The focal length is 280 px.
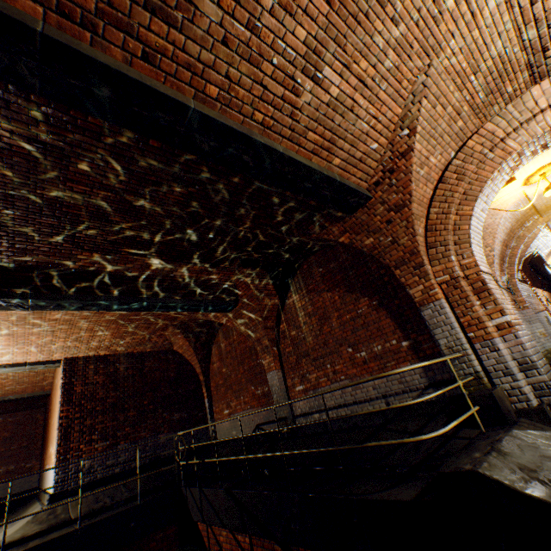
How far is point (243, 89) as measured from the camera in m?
3.13

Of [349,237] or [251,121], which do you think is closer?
[251,121]

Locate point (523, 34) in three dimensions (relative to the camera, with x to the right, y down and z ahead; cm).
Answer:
(324, -314, 360)

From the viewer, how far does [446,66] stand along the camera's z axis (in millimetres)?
3754

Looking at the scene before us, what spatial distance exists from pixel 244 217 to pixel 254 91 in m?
2.47

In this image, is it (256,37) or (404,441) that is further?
(404,441)

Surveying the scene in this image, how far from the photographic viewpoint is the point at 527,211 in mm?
8297

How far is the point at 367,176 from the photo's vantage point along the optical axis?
16.2ft

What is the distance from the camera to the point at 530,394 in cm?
409

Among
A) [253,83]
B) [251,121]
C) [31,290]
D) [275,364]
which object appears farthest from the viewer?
[275,364]

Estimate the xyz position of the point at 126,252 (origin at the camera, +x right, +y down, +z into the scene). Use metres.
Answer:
(-2.99, -0.46, 5.55)

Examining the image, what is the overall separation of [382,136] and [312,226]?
2.16 meters

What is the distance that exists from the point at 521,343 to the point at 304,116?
4691 mm

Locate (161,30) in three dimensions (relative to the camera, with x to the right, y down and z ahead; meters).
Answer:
(-1.04, -2.23, 2.51)

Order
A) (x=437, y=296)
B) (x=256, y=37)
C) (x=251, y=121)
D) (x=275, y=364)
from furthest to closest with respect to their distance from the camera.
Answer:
(x=275, y=364), (x=437, y=296), (x=251, y=121), (x=256, y=37)

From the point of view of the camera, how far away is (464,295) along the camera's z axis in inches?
188

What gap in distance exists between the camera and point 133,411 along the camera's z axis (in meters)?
9.67

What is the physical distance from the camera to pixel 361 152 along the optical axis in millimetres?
4457

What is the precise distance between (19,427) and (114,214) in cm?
1745

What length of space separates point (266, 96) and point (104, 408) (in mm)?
10490

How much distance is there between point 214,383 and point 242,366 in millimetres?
2226

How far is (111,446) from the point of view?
8859mm

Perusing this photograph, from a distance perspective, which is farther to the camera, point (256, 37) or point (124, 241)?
point (124, 241)
